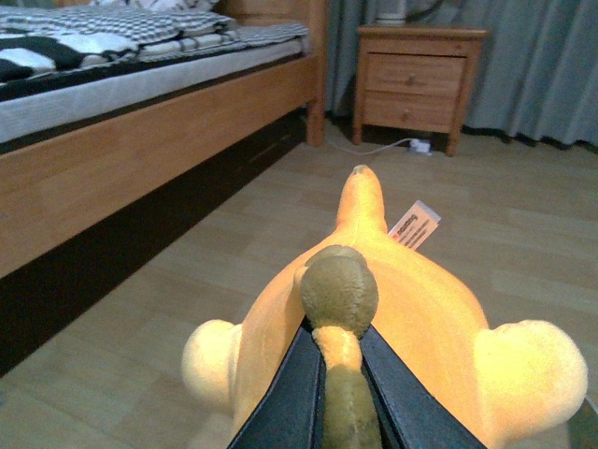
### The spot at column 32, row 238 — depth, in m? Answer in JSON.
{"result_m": 0.610}

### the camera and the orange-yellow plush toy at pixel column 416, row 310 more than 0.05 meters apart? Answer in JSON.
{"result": true}

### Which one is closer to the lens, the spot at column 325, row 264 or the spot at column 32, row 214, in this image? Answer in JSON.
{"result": "spot at column 325, row 264"}

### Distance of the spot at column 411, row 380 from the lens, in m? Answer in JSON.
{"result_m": 0.071}

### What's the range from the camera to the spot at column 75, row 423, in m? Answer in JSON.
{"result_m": 0.615}

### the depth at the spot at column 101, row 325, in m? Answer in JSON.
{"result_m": 0.798}

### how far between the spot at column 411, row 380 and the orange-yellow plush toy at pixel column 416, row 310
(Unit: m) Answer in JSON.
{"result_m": 0.043}

